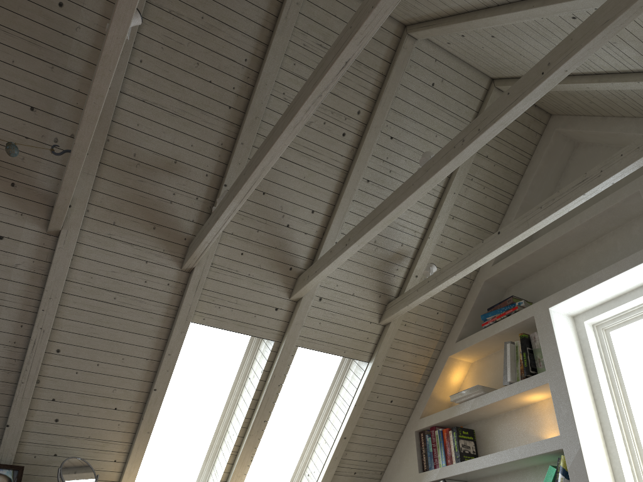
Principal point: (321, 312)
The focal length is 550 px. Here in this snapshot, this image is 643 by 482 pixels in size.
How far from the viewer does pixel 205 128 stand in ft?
8.17

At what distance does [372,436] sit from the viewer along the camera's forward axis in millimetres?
3567

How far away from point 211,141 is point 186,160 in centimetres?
14

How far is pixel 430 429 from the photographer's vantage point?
3486 millimetres

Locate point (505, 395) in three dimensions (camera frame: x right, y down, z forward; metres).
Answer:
(1.00, 0.45, 3.01)

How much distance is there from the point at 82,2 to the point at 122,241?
3.15 ft

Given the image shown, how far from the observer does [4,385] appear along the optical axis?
257cm

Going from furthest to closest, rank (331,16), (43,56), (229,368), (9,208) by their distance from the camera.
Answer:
(229,368)
(331,16)
(9,208)
(43,56)

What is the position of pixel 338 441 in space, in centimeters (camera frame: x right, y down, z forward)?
(11, 80, 342)

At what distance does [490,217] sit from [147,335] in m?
2.06

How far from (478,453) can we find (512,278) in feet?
3.54

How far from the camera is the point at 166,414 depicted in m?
3.23

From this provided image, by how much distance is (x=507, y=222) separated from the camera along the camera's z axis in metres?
3.30

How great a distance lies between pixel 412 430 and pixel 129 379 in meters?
1.81

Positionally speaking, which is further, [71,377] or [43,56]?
[71,377]

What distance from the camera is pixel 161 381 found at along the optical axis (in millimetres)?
2817

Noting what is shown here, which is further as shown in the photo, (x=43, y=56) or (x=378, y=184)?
(x=378, y=184)

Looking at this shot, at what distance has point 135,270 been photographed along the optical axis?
8.54 ft

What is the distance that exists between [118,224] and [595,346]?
245 centimetres

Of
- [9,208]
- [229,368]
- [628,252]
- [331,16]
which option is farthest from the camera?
[229,368]

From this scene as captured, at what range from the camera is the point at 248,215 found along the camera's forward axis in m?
2.72

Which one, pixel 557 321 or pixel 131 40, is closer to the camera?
pixel 131 40

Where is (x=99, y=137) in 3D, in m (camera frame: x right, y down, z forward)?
(-0.93, -0.73, 2.30)
